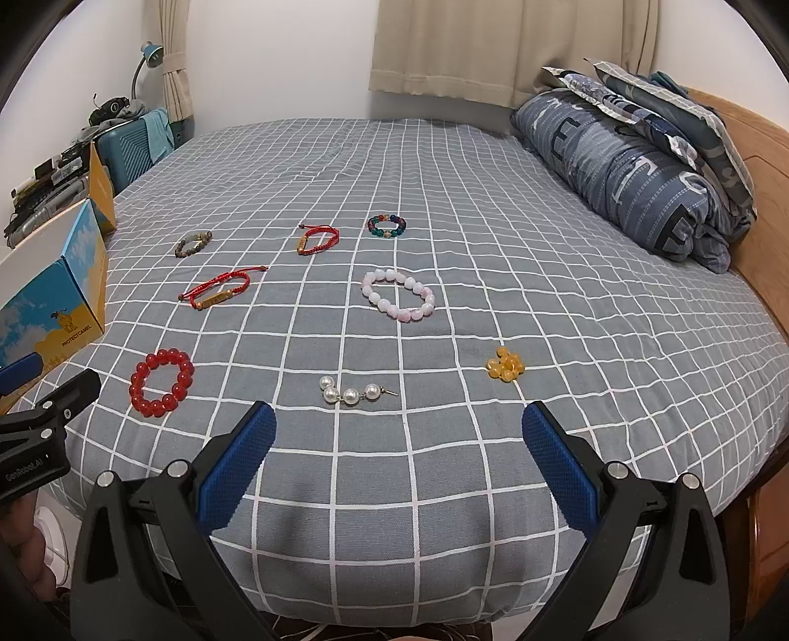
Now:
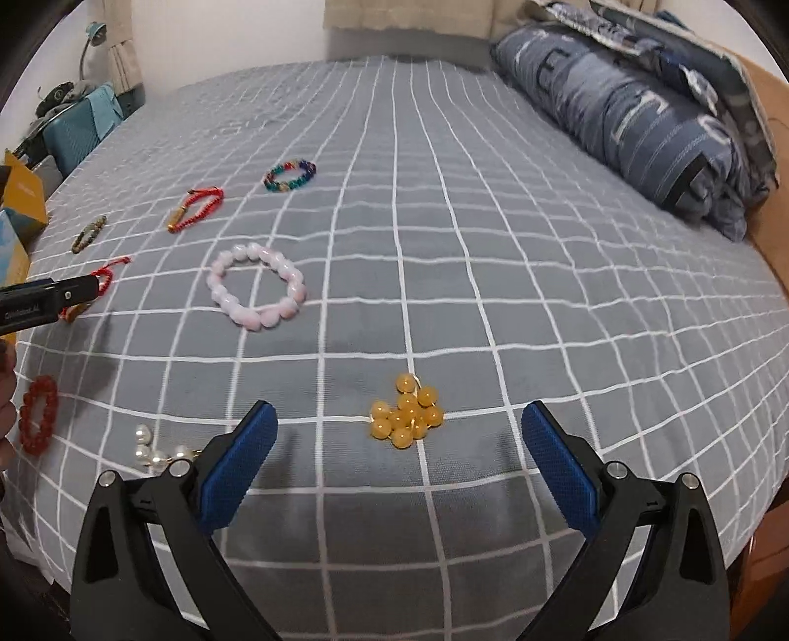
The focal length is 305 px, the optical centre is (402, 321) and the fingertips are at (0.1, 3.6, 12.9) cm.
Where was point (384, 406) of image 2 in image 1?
[494, 361]
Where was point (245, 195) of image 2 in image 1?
[357, 236]
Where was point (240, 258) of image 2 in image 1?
[380, 278]
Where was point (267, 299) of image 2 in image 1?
[408, 304]
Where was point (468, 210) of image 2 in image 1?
[516, 259]
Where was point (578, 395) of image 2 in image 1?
[594, 362]
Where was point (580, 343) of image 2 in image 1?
[592, 337]
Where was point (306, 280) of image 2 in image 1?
[431, 296]
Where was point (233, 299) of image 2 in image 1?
[387, 302]
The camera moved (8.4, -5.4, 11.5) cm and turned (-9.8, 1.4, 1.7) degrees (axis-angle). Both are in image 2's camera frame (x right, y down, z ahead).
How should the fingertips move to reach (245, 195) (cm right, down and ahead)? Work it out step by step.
Same point in image 1: (357, 236)
Lens distortion: too large to triangulate
Depth ~ 26.3 cm
Right of the camera ~ -16.1 cm
Down from the camera ~ -12.9 cm
From the fingertips = (right, down, depth) - fingertips = (-16.1, -12.9, 26.3) - (0.1, 3.6, 12.9) = (-16.2, -16.5, 13.4) cm
Between the fingers? no
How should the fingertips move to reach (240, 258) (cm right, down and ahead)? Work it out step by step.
Same point in image 1: (380, 278)
Lens distortion: too large to triangulate
Depth ~ 19.5 cm
Right of the camera ~ -11.8 cm
Down from the camera ~ -4.6 cm
From the fingertips = (right, down, depth) - fingertips = (-11.8, -4.6, 19.5) - (0.1, 3.6, 12.9) = (-11.9, -8.2, 6.6) cm
Between the fingers? no
